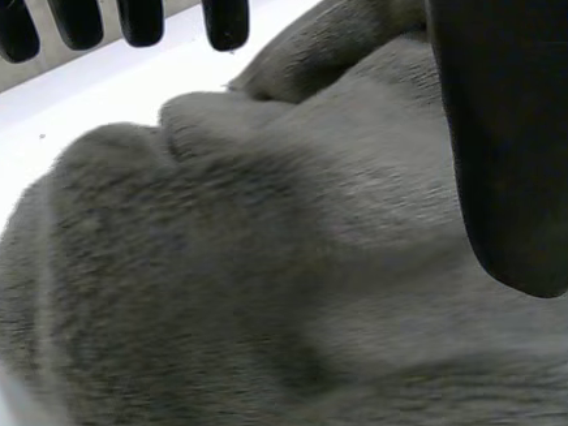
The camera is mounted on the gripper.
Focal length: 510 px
> How far into the scene is point x=179, y=18, counting from the camera?
Around 72.5 cm.
> please estimate depth for point x=54, y=143
Around 41.6 cm.
> Find the depth of point x=171, y=17.
Around 74.6 cm.
> How far into the scene is point x=267, y=12, counting from the camera?
Around 69.3 cm.
> How far off is point x=179, y=18 from point x=117, y=33?
Around 9.2 cm.
> Work out how far point x=117, y=33 is from the camera's viewpoint.
Around 69.5 cm.
> Tell me the distance between point x=267, y=12 and point x=171, y=17.
Around 15.8 cm.
